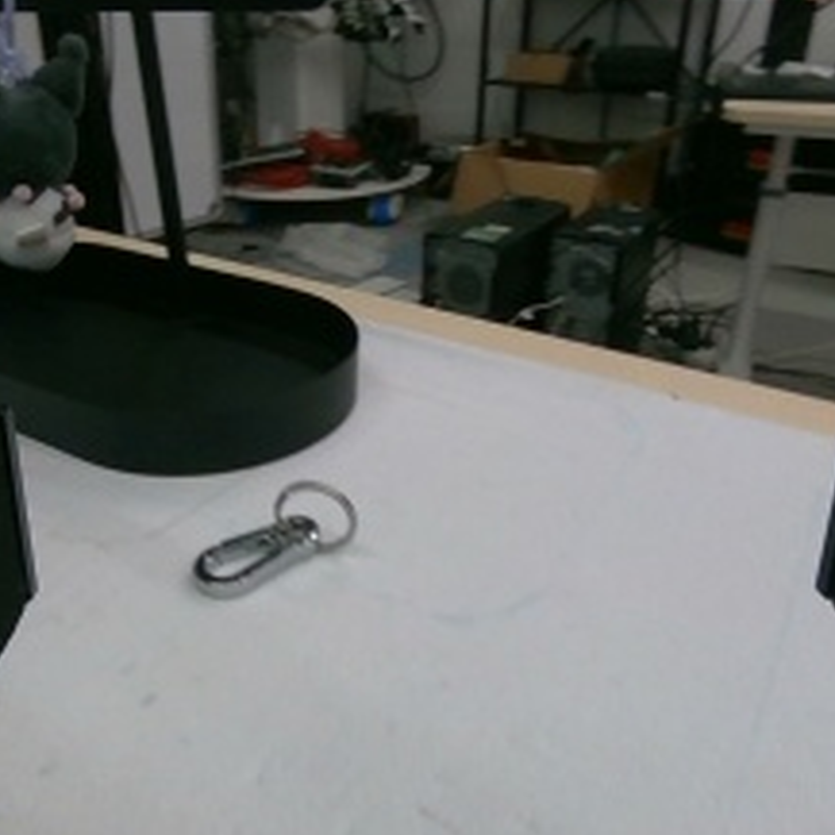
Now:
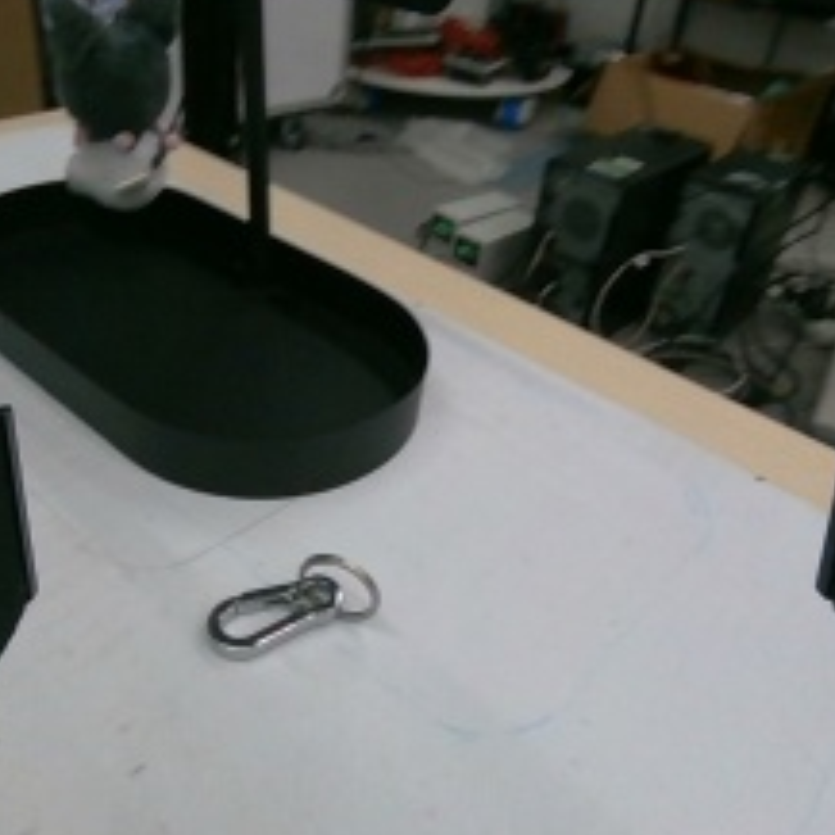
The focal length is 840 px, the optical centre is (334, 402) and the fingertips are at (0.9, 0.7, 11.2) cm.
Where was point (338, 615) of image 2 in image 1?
[317, 548]
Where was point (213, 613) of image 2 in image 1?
[196, 562]
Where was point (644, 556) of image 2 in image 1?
[591, 464]
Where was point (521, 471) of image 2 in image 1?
[463, 419]
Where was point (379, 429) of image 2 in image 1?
[323, 398]
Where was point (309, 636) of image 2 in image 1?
[293, 569]
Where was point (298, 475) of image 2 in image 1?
[255, 445]
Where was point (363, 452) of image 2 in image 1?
[312, 420]
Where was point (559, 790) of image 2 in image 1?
[560, 646]
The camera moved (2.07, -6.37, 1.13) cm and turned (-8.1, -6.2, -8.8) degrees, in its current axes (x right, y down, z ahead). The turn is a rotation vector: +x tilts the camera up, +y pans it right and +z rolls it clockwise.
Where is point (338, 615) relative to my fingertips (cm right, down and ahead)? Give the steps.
Match in image 1: (317, 548)
Lens distortion: small
Corrected for the turn = (317, 548) rotated by (8.1, 6.2, 8.8) degrees = (395, 431)
Disparity in y = 431 - 615 = -184 px
Pixels from centre = 431 - 402 = 29 px
Depth = (focal length · move down - pixels from centre · move ahead) / disparity = (840 · (-6.37) - 29 · 1.13) / (-184) = (-5350.8 - 32.77) / (-184) = -5383.57 / (-184) = 29.3 cm
Right of the camera = (x - centre x) · depth / focal length = (338 - 334) · 29.3 / 840 = 0.1 cm
Down from the camera = (y - centre y) · depth / focal length = (615 - 402) · 29.3 / 840 = 7.4 cm
From the fingertips = (right, down, depth) - fingertips = (0.1, 7.4, 29.3) - (0.9, 0.7, 11.2) = (-0.8, 6.7, 18.1) cm
Between the fingers? no
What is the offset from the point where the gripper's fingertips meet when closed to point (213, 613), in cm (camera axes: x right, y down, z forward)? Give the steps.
Match in image 1: (196, 562)
Lens distortion: small
Corrected for the turn = (196, 562) rotated by (8.1, 6.2, 8.8) degrees = (276, 425)
Disparity in y = 425 - 613 = -188 px
Pixels from centre = 425 - 402 = 23 px
Depth = (focal length · move down - pixels from centre · move ahead) / disparity = (840 · (-6.37) - 23 · 1.13) / (-188) = (-5350.8 - 25.99) / (-188) = -5376.79 / (-188) = 28.6 cm
Right of the camera = (x - centre x) · depth / focal length = (213 - 334) · 28.6 / 840 = -4.1 cm
Down from the camera = (y - centre y) · depth / focal length = (613 - 402) · 28.6 / 840 = 7.2 cm
From the fingertips = (right, down, depth) - fingertips = (-4.1, 7.2, 28.6) - (0.9, 0.7, 11.2) = (-5.0, 6.5, 17.4) cm
Between the fingers? no
